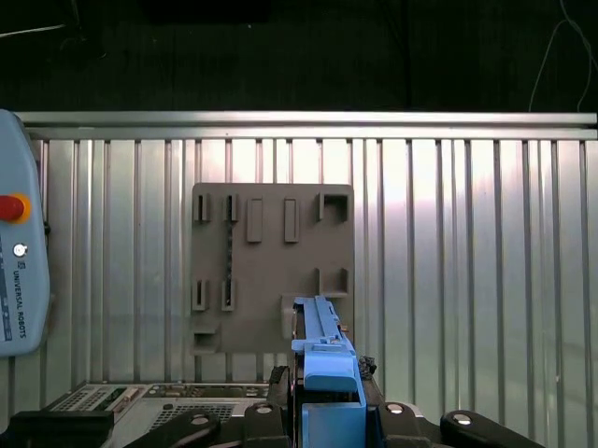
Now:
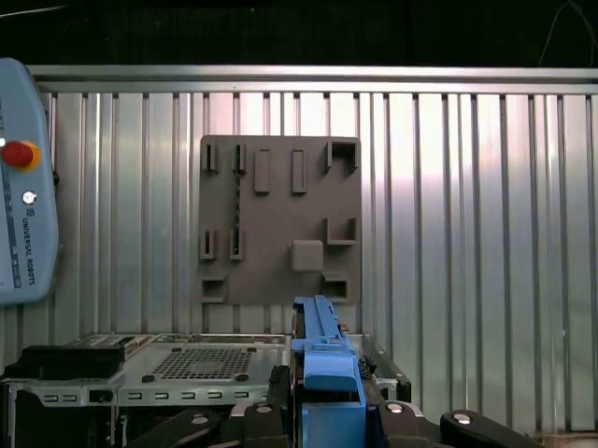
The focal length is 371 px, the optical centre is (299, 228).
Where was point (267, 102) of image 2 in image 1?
[260, 148]
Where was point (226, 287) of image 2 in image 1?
[218, 338]
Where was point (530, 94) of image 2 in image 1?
[524, 139]
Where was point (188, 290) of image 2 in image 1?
[180, 338]
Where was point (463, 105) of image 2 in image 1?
[457, 150]
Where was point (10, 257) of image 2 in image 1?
[1, 308]
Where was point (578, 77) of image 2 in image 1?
[572, 122]
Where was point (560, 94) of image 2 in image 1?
[553, 139]
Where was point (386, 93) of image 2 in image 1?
[379, 139]
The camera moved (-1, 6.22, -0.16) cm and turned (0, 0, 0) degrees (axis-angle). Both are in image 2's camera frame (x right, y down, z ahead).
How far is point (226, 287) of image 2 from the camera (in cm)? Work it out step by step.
Same point in image 1: (218, 338)
Lens distortion: small
Without the rotation = (218, 338) rotated by (0, 0, 0) degrees = (218, 338)
Disparity in y = 338 - 287 = 51 px
Pixels from centre = 338 - 228 = 110 px
Depth = (focal length * move down - pixels from centre * move ahead) / disparity = (371 * 6.22 - 110 * (-0.16)) / 51 = (2307.62 - (-17.6)) / 51 = 2325.22 / 51 = 45.6 cm
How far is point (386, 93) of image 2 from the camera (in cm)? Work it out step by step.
Same point in image 1: (379, 139)
Lens distortion: small
Without the rotation = (379, 139) rotated by (0, 0, 0) degrees = (379, 139)
Disparity in y = 139 - 93 = 46 px
Pixels from centre = 139 - 228 = -89 px
Depth = (focal length * move down - pixels from centre * move ahead) / disparity = (371 * 6.22 - (-89) * (-0.16)) / 46 = (2307.62 - 14.24) / 46 = 2293.38 / 46 = 49.9 cm
